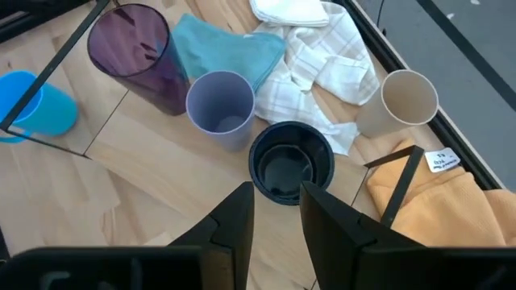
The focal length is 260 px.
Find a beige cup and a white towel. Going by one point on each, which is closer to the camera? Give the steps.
Beige cup: at (401, 105), depth ≈ 40.4 cm
White towel: at (284, 13), depth ≈ 46.6 cm
Depths: 40.4 < 46.6
Closer to the camera: beige cup
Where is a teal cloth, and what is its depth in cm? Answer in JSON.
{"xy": [214, 49], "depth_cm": 49.0}
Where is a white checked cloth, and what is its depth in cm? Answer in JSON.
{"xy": [326, 60], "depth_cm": 47.4}
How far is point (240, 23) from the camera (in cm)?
51.3
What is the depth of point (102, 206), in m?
0.439
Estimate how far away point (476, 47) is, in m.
1.375
